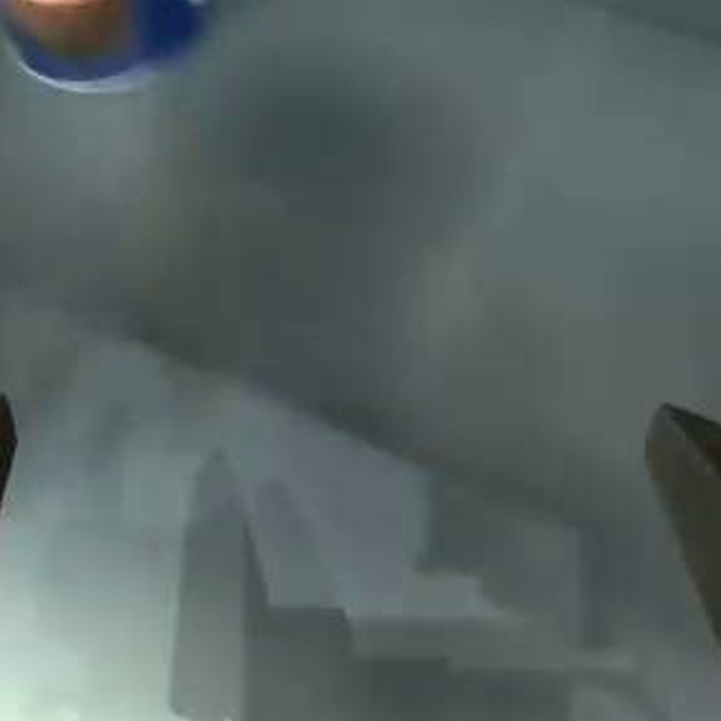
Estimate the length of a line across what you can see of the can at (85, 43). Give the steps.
Physical size ~ 6.0 cm
Endpoints: (13, 43), (193, 43)
Size in pixels = 193 - 13 = 180 px
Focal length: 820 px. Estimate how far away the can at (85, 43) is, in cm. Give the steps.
Distance = focal length * physical size / size in pixels = 820 * 6.0 / 180 = 27.3 cm
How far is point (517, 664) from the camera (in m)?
0.18
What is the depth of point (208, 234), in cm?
23.3
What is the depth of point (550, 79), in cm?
23.6
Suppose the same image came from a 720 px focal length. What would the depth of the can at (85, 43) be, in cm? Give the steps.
Distance = focal length * physical size / size in pixels = 720 * 6.0 / 180 = 24.0 cm
